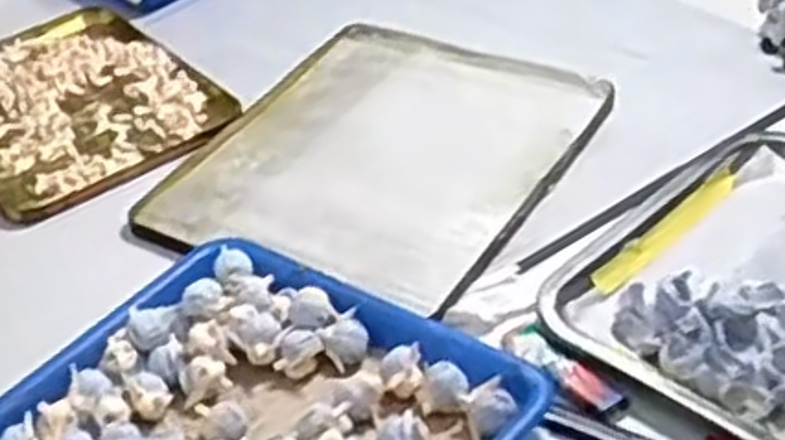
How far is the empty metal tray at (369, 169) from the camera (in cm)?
81.9
